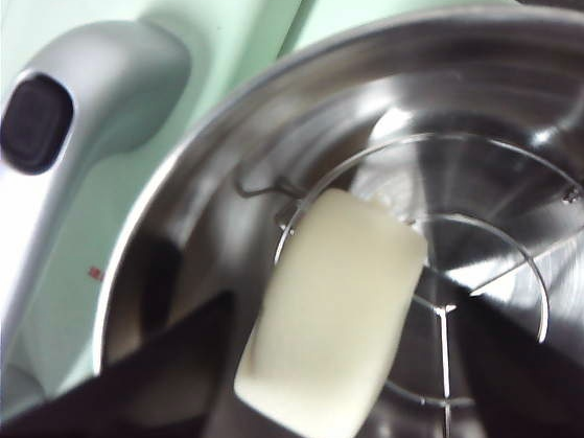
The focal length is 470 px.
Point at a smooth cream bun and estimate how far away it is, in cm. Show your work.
Position in the image: (345, 257)
Edge pixels: (265, 292), (398, 341)
Size in the image = sqrt((398 - 265)^2 + (341 - 292)^2) = 142 px
Actual size ≈ 3.3 cm
Distance from the camera = focal length * actual size / size in the image = 470 * 3.3 / 142 = 10.9 cm
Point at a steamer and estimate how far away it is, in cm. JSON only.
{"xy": [501, 79], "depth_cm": 11.1}
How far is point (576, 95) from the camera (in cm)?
10.8
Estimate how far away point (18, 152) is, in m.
0.108
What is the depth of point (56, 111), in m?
0.106
